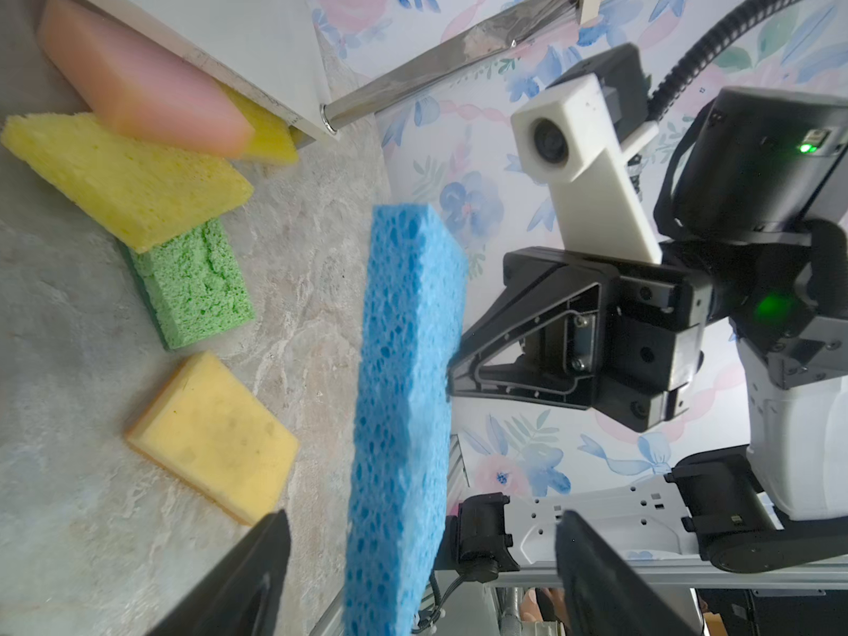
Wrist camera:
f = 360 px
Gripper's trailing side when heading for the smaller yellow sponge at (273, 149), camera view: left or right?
right
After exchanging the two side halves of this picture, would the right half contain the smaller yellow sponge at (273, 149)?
yes
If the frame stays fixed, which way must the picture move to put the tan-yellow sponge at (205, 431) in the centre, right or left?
right
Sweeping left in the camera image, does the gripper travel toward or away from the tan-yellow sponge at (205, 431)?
toward
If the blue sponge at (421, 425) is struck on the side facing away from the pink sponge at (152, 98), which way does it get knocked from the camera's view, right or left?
left
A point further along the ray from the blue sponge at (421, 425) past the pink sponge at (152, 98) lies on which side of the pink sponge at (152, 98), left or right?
left
